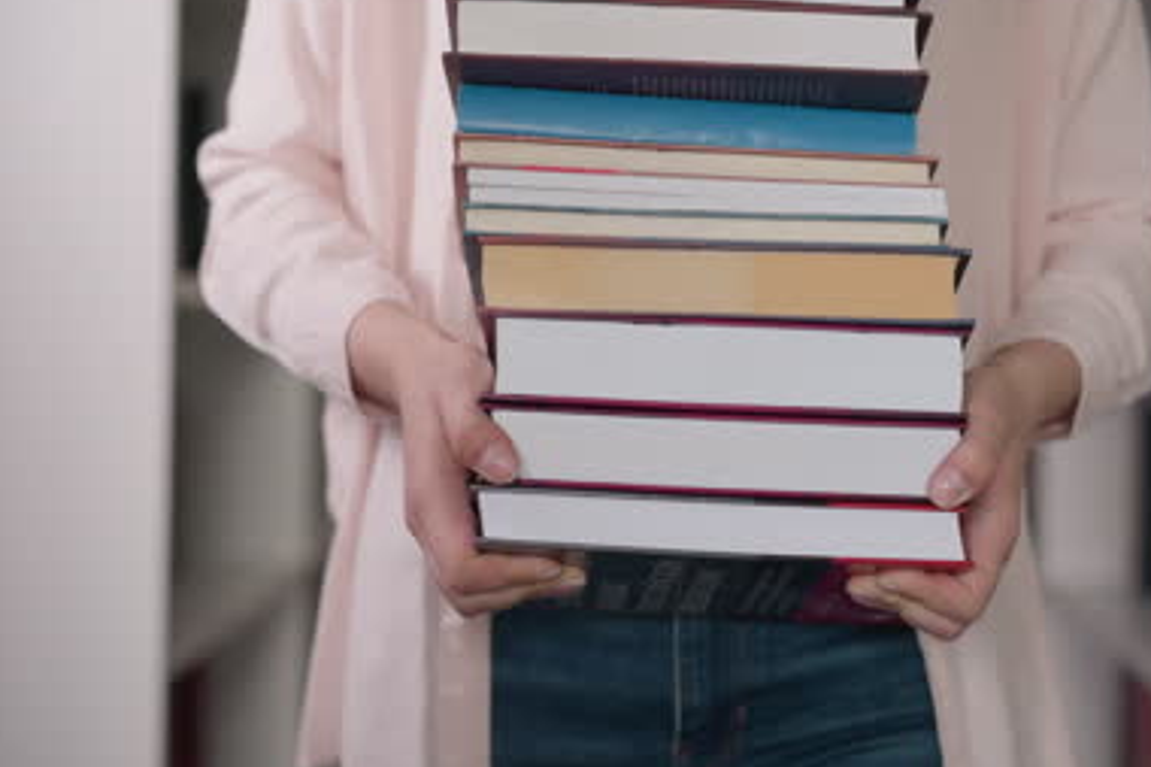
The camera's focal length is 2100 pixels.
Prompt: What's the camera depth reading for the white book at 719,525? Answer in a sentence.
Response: Along the camera's viewing axis, the white book at 719,525 is 101.4 centimetres out.

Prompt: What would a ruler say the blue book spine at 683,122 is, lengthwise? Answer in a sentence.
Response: The true length of the blue book spine at 683,122, not its pixel size, is 22.2 centimetres.

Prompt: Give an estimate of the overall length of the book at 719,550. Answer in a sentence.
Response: The span of the book at 719,550 along its longest direction is 23.2 centimetres.

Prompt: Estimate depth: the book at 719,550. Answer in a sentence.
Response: The estimated depth of the book at 719,550 from the camera is 101.3 centimetres.

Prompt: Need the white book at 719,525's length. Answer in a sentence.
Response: Based on the photo, the length of the white book at 719,525 is estimated at 23.1 centimetres.

